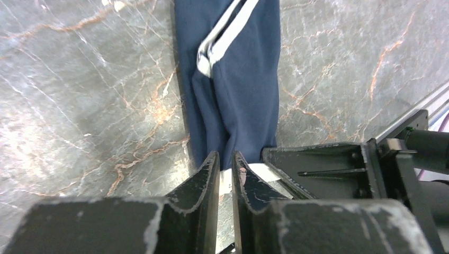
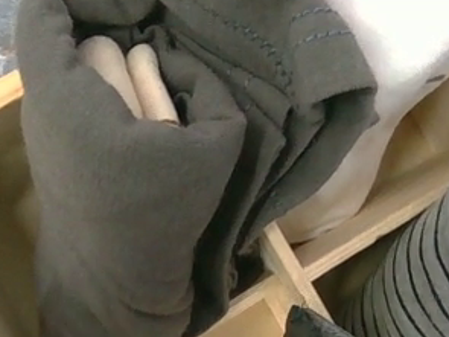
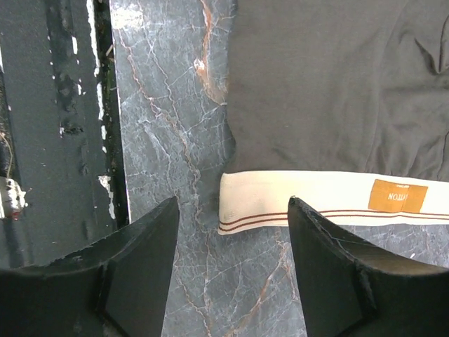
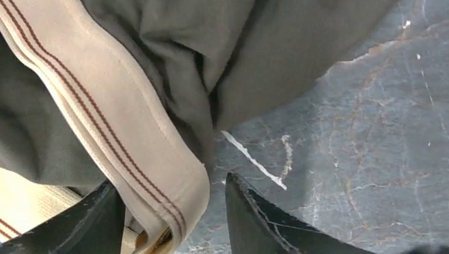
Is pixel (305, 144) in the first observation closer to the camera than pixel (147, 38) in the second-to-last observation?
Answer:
no
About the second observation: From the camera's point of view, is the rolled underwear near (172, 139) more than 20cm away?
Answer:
no
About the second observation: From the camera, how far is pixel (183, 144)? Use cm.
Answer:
11.5cm
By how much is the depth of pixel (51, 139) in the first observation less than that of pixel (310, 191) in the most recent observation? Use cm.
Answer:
4.4cm
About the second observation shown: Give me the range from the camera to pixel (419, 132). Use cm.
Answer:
22.6cm
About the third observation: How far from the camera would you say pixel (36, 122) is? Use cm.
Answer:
14.3cm
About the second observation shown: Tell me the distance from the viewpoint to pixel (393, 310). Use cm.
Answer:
17.4cm
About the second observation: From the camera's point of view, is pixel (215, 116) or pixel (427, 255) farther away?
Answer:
pixel (427, 255)
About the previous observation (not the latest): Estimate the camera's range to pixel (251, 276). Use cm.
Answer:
20.0cm
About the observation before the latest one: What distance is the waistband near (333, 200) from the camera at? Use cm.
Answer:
20.5cm
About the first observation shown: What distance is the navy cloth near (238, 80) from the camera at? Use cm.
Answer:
18.5cm
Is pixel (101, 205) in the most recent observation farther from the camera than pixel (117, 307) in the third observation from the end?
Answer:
no
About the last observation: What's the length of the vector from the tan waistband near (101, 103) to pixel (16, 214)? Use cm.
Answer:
7.5cm
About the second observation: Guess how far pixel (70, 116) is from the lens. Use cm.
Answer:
11.4cm
